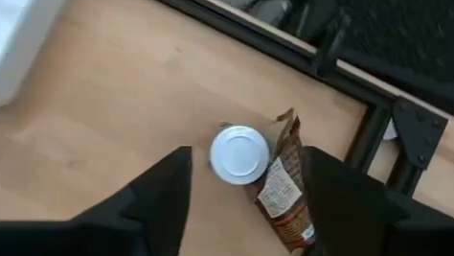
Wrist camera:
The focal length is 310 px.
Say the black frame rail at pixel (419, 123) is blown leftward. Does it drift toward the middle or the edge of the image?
the middle

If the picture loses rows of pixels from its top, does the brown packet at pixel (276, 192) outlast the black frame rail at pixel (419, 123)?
yes

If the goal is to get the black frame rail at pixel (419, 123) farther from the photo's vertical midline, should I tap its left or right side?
left

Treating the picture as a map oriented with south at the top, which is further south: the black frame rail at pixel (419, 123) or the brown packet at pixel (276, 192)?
the black frame rail

